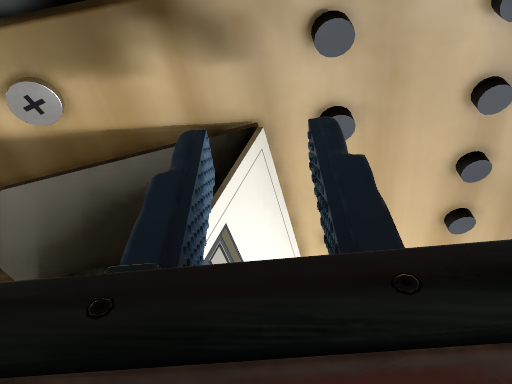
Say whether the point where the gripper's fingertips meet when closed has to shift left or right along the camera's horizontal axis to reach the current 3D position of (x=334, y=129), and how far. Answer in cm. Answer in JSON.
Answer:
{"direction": "right", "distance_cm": 2.5}

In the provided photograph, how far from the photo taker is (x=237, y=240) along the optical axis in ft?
0.715

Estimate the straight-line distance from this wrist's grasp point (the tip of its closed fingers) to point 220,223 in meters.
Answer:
0.052

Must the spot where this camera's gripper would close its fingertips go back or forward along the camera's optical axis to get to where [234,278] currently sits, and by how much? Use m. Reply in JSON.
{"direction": "back", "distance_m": 0.088}

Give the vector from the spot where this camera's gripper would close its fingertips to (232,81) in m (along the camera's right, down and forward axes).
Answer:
(-0.013, -0.036, 0.047)

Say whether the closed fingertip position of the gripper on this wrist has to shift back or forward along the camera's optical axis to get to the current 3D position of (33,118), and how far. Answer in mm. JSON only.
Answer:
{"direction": "forward", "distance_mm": 46}

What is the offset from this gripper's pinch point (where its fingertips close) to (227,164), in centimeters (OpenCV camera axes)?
(-1.7, 0.1, 8.0)

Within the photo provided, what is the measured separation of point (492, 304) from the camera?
0.065 m

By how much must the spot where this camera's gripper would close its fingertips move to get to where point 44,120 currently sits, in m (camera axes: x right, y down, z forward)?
(-0.103, -0.018, 0.047)

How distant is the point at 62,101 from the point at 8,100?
0.023 meters

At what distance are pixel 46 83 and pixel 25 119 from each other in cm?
2.3

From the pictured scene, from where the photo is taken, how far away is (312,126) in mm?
150

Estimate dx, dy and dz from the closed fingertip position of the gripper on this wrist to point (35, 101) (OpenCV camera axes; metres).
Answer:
(-0.103, -0.025, 0.039)

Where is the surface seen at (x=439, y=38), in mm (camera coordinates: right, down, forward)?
(85, -71, 204)

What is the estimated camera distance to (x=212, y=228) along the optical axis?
195mm

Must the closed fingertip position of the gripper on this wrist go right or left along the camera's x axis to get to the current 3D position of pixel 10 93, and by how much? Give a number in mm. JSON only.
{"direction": "left", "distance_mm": 113}

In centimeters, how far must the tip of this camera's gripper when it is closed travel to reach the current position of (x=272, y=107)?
6.5

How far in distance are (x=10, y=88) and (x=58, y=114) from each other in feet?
0.073

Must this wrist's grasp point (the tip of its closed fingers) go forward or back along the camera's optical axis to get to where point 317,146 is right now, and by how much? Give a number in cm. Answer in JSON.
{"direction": "back", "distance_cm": 2.5}

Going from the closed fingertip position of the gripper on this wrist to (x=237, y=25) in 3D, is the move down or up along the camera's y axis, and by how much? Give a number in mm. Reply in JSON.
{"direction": "up", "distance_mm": 56}
